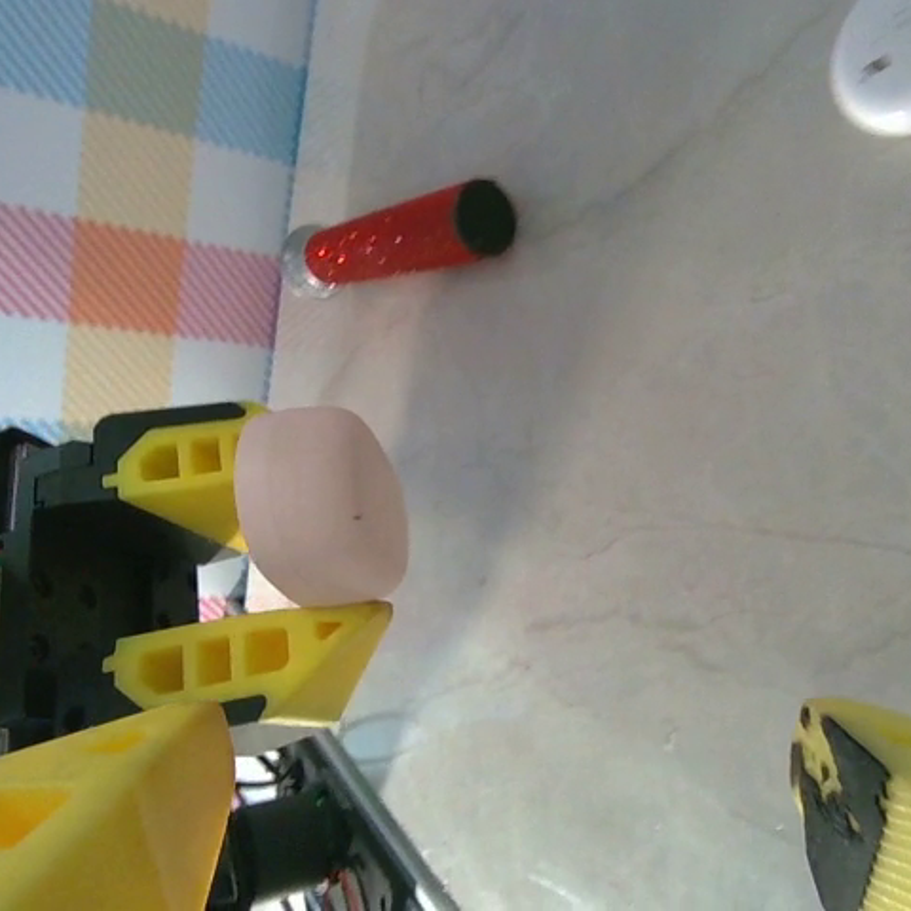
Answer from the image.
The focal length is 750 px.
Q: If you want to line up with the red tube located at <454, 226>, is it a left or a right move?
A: Left
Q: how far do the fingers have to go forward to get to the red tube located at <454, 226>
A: Approximately 0.30 metres
